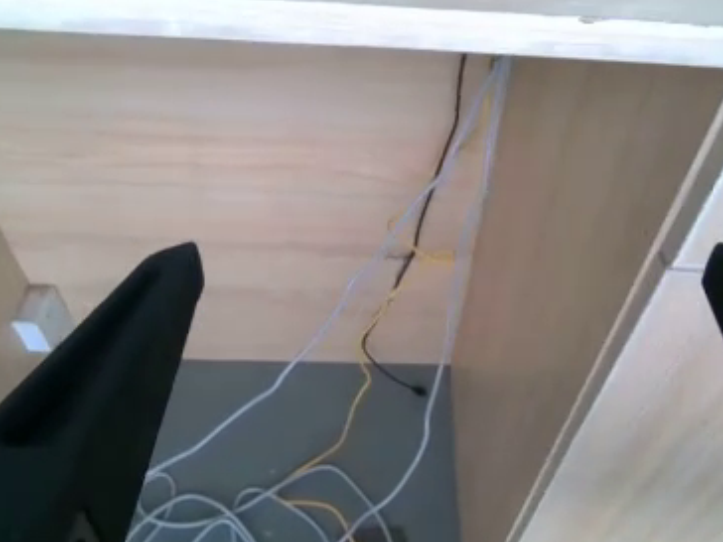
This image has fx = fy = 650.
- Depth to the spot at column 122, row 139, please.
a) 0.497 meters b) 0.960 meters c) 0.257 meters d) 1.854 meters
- b)
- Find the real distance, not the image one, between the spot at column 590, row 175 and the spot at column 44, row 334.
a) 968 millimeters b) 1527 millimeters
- a)
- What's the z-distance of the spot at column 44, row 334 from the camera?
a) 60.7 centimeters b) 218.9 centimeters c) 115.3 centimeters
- c)
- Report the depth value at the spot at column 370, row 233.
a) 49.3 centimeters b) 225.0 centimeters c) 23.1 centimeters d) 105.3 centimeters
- d)
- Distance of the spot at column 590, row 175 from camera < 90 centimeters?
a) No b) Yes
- b)
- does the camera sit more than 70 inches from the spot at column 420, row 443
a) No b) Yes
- a)
